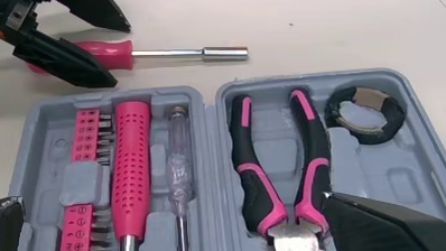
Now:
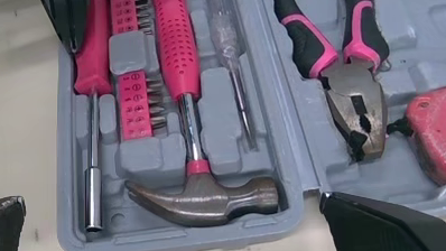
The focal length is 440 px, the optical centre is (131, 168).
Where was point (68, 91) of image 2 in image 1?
hidden
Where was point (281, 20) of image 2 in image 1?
[237, 167]
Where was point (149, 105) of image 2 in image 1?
[90, 243]
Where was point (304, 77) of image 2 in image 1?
[250, 234]
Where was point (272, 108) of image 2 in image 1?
out of view
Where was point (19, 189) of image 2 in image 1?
out of view
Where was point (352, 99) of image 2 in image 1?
out of view
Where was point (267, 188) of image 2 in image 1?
out of view
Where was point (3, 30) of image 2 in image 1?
out of view
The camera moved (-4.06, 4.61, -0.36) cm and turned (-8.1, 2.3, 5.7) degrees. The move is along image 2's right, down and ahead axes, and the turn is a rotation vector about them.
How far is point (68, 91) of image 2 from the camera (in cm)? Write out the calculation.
Match in image 1: hidden, so can't triangulate
Depth ≈ 26.5 cm
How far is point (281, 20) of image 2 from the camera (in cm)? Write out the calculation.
Match in image 1: (237, 167)
Lens distortion: small
Without the rotation = (237, 167) rotated by (8.1, -2.3, -5.7) degrees = (216, 95)
Shift in y = 95 − 20 = 75 px
Pixels from centre = 95 − 168 = -73 px
Depth = (focal length × move down − pixels from centre × move ahead) / shift = (440 × 4.61 − (-73) × (-0.36)) / 75 = (2028.4 − 26.28) / 75 = 2002.12 / 75 = 26.7 cm
